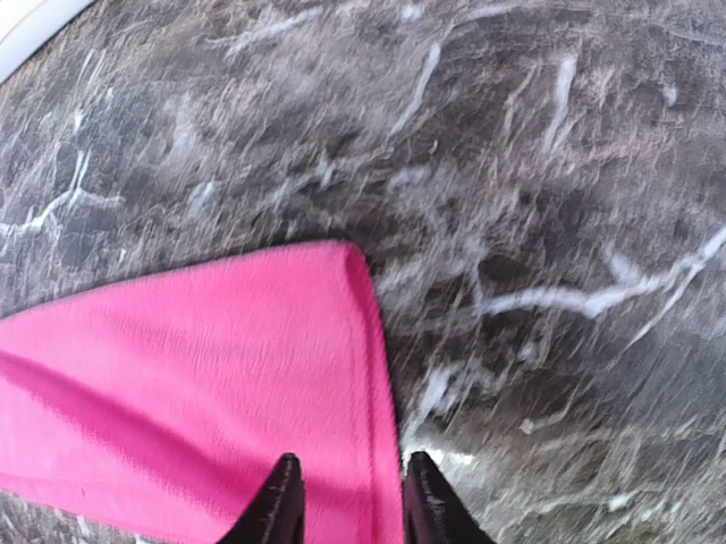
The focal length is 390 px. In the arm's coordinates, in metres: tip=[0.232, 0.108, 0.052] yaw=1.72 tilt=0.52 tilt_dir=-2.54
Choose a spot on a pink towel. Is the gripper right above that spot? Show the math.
Pink towel: at (157, 393)
Going straight down, the gripper lands at: (382, 416)
Offset right in the picture ≈ -0.108 m
Offset up in the picture ≈ -0.004 m
Picture right, in the arm's axes = (cos(yaw), sin(yaw)) = (cos(1.72), sin(1.72)) = (-0.149, 0.989)
Picture up, in the arm's axes = (-sin(yaw), cos(yaw)) = (-0.989, -0.149)
Move = offset right × picture right + offset up × picture up = -0.108 × (-0.149, 0.989) + (-0.004) × (-0.989, -0.149) = (0.020, -0.106) m
Target = tip + move = (0.232, 0.108) + (0.020, -0.106) = (0.252, 0.002) m
Length of the move = √(0.020² + (-0.106)²) = 0.108 m
Lined up (within 0.02 m)? 0.108 ≥ 0.02, so no
